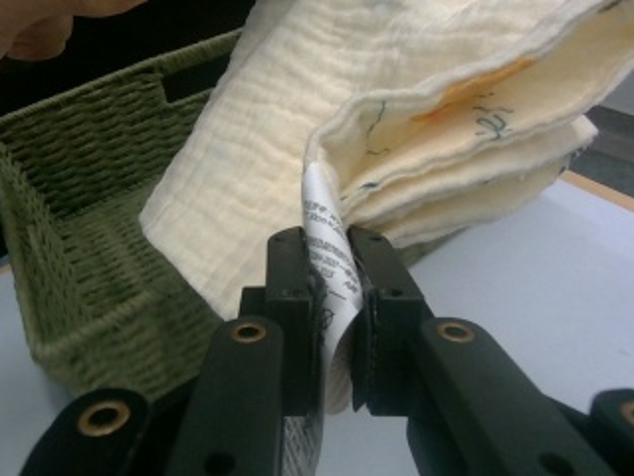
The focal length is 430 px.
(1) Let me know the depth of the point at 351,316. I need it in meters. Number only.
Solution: 0.083
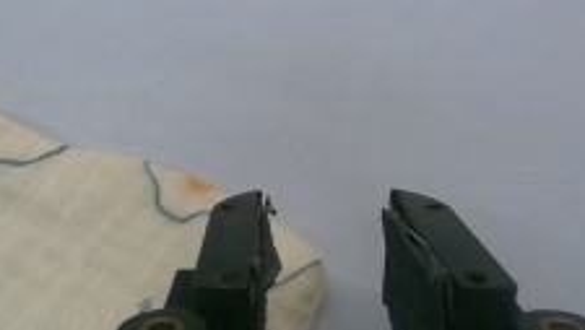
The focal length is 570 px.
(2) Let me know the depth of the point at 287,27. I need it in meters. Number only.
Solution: 0.179
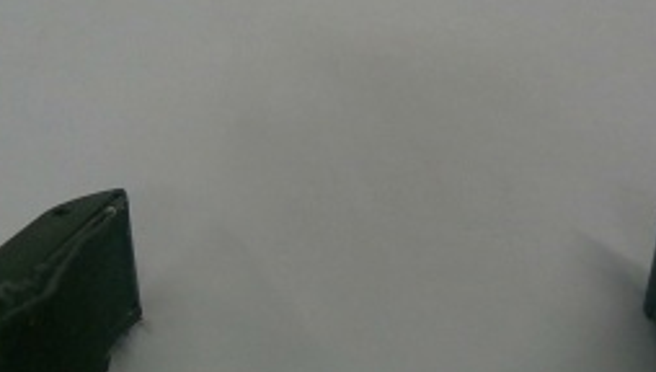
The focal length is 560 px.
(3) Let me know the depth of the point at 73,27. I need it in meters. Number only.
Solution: 0.140
